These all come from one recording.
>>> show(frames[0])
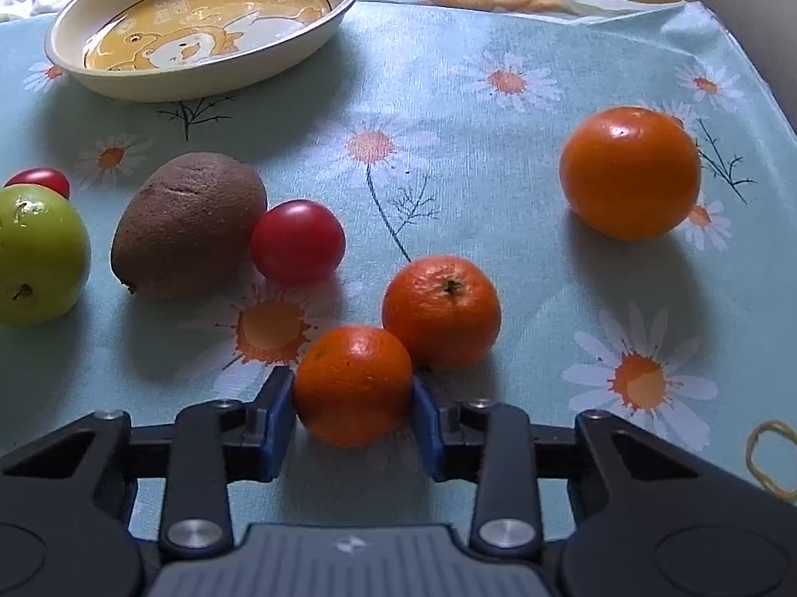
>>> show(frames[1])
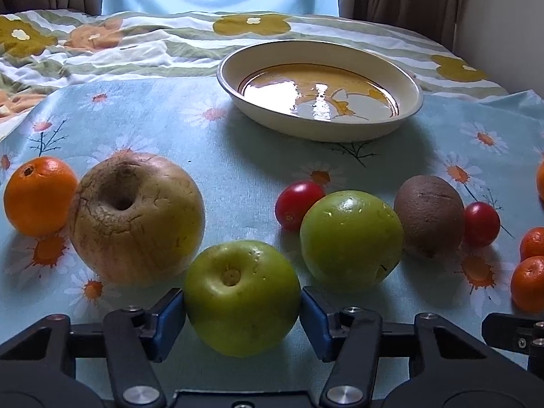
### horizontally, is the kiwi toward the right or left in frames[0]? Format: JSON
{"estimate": "left"}

